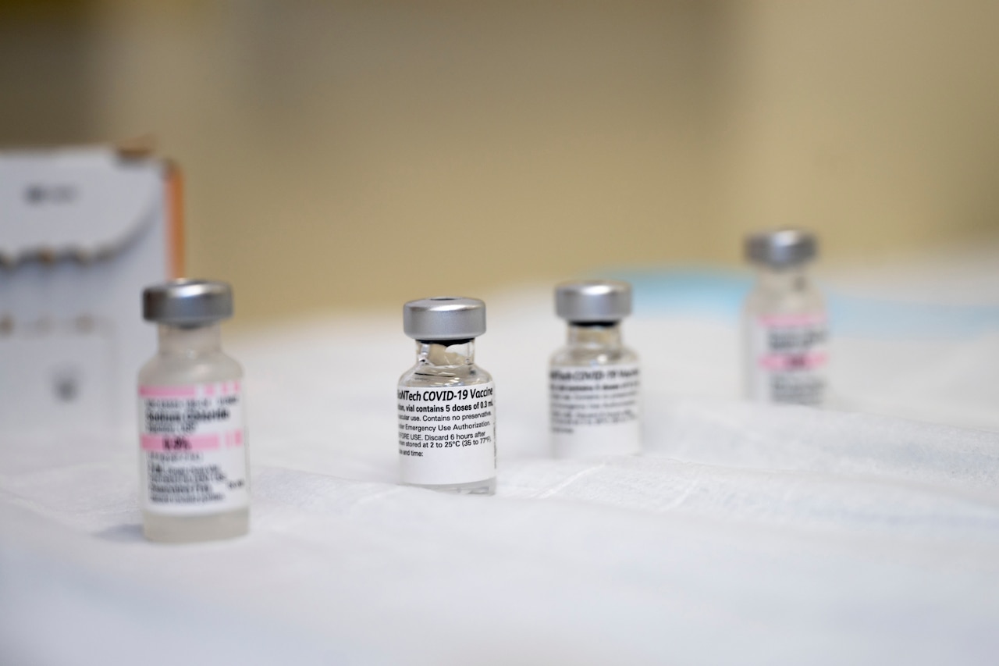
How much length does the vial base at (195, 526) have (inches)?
0.6 inches.

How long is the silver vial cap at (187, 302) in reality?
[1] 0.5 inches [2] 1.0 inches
1

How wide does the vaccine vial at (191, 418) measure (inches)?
0.6 inches.

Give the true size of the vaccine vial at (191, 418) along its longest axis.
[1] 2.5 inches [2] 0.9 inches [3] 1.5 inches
3

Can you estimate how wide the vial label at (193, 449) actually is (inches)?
0.6 inches.

